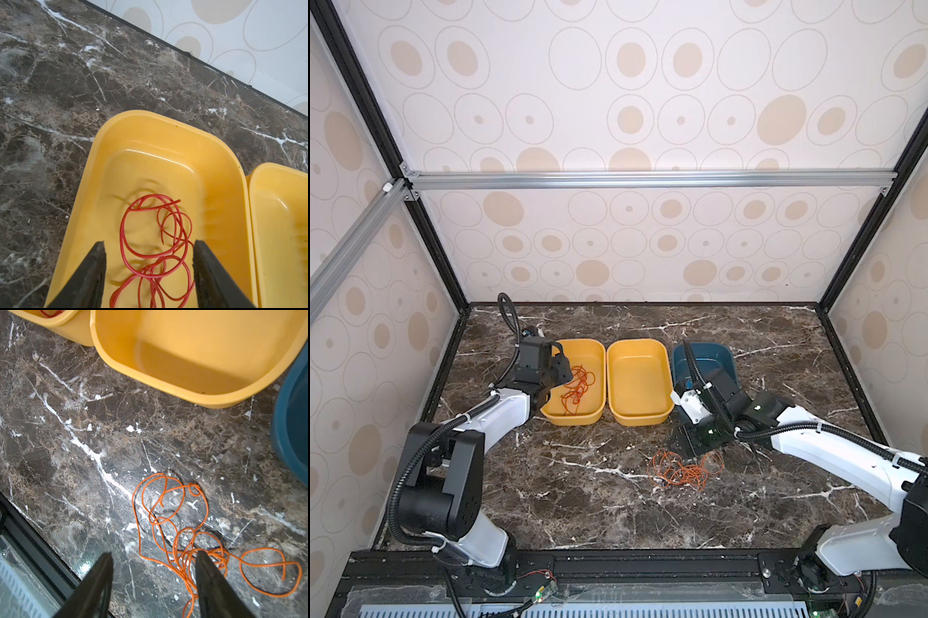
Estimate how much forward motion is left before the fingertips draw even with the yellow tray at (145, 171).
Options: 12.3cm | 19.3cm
12.3cm
